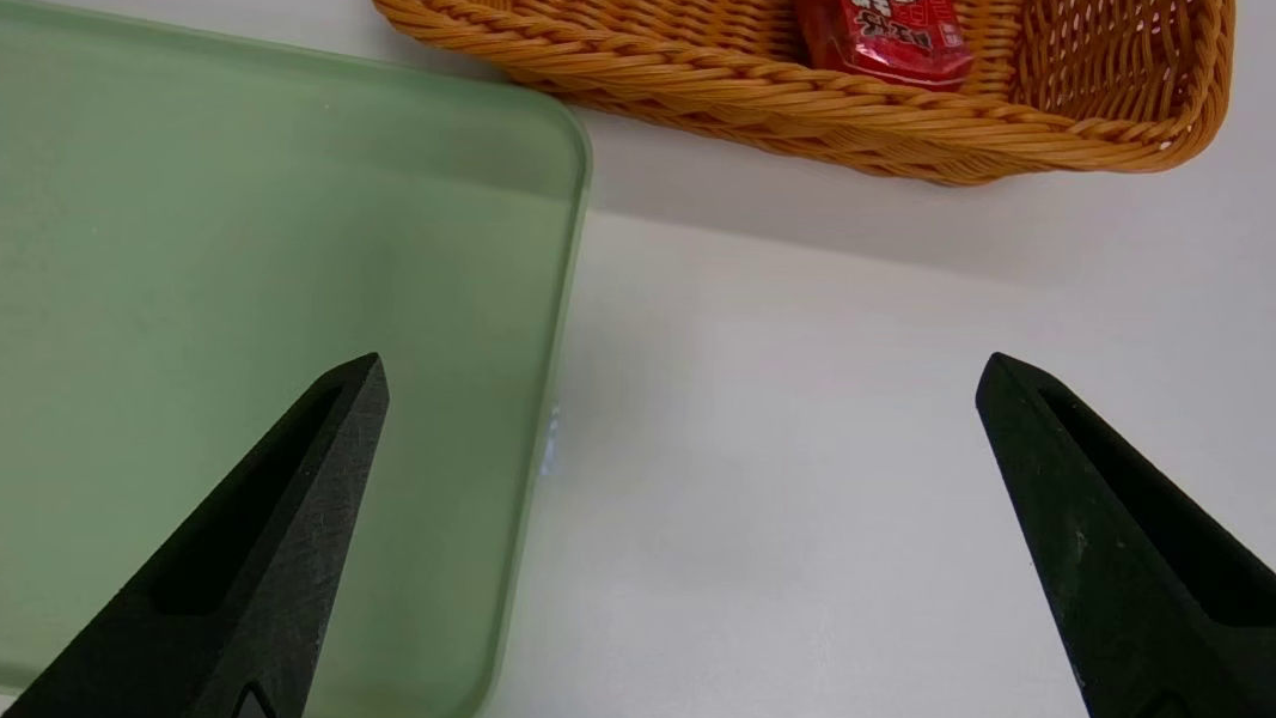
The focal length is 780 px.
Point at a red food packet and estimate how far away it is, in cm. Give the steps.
Position in the image: (892, 26)
Edge pixels: (803, 34), (962, 34)
Apparent size = 962 - 803 = 159 px
Actual size ≈ 5.8 cm
Depth = focal length × actual size / apparent size = 780 × 5.8 / 159 = 28.5 cm
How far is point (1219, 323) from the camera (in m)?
0.338
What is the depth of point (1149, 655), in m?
0.077
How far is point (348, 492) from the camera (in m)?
0.104
